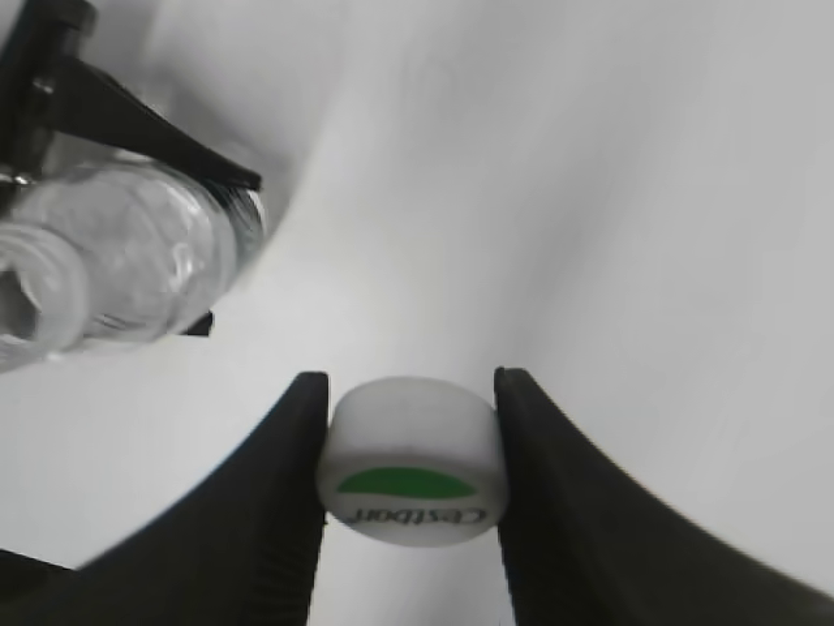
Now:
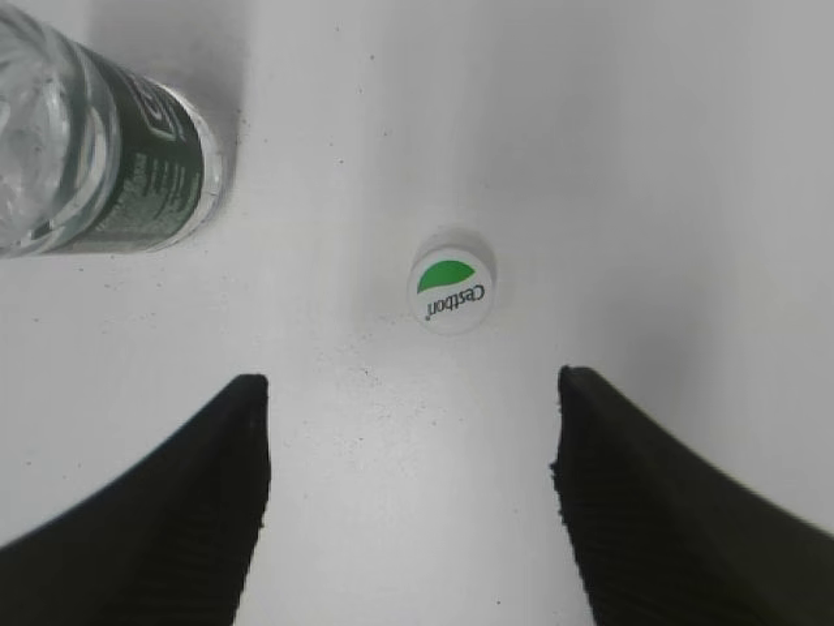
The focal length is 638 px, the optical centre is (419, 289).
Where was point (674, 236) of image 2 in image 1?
[575, 390]
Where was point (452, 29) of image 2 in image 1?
[466, 205]
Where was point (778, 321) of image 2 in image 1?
[624, 462]
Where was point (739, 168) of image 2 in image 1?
[632, 358]
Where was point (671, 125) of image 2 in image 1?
[597, 317]
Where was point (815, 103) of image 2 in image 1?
[695, 330]
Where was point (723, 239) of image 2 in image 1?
[607, 401]
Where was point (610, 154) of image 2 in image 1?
[550, 324]
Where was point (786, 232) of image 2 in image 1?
[648, 407]
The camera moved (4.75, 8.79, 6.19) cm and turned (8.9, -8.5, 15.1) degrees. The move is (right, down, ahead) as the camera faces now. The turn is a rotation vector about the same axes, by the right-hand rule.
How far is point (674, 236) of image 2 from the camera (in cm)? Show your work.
Match in image 1: (575, 390)
Lens distortion: small
With the camera's turn undone = (575, 390) rotated by (-8.9, 8.5, -15.1) degrees = (723, 440)
Shift in y = 440 - 236 = 204 px
Pixels from centre = 440 - 289 = 151 px
Depth = (focal length × move down - pixels from centre × move ahead) / shift = (638 × 8.79 - 151 × 6.19) / 204 = (5608.02 - 934.69) / 204 = 4673.33 / 204 = 22.9 cm
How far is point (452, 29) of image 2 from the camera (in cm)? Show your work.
Match in image 1: (466, 205)
Lens distortion: small
With the camera's turn undone = (466, 205) rotated by (-8.9, 8.5, -15.1) degrees = (550, 281)
Shift in y = 281 - 29 = 252 px
Pixels from centre = 281 - 289 = -8 px
Depth = (focal length × move down - pixels from centre × move ahead) / shift = (638 × 8.79 - (-8) × 6.19) / 252 = (5608.02 - (-49.52)) / 252 = 5657.54 / 252 = 22.5 cm
